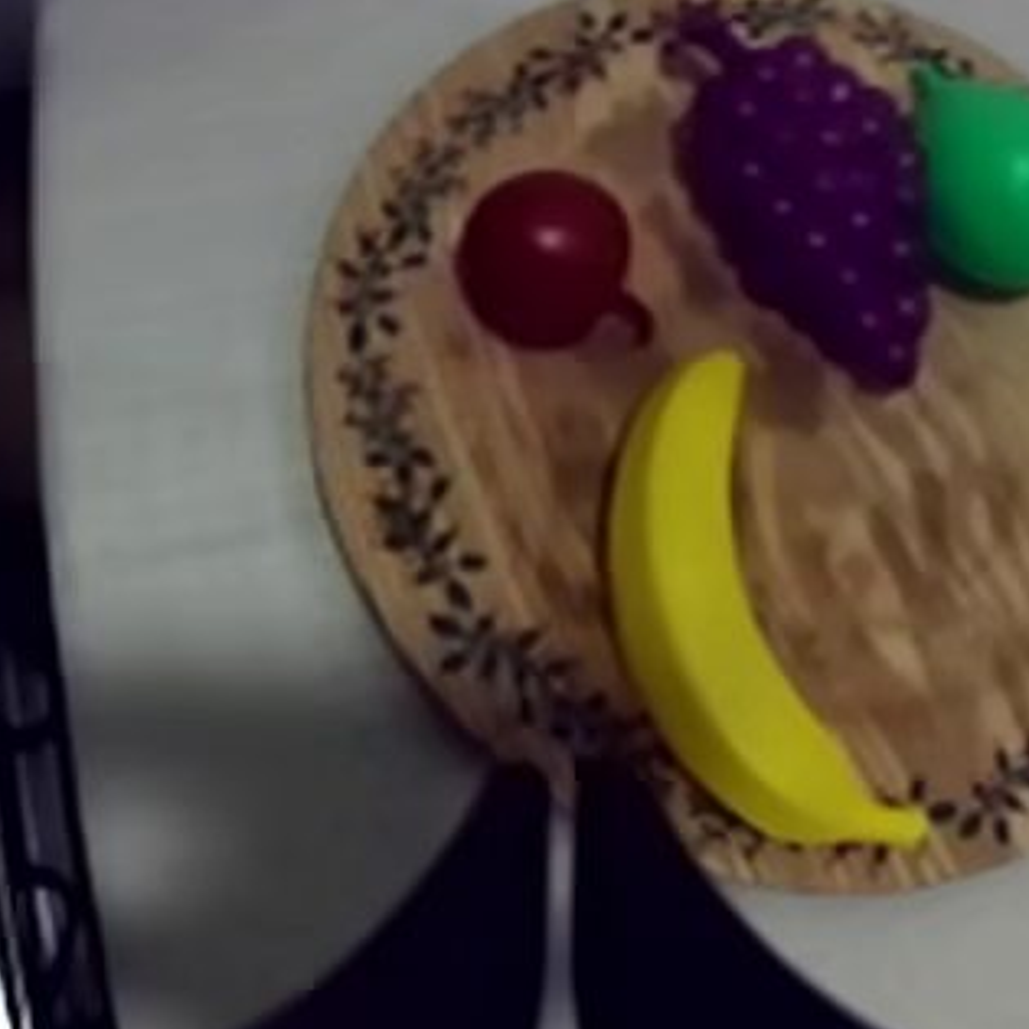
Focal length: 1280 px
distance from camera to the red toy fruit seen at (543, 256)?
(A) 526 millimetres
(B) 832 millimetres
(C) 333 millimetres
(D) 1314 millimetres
(C)
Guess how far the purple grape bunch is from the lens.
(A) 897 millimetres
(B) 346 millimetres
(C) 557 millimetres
(B)
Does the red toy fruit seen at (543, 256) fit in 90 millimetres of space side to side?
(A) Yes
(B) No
(A)
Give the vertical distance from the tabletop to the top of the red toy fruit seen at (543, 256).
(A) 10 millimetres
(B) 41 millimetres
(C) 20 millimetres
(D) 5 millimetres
(B)
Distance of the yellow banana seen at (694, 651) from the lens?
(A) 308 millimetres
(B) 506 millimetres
(A)
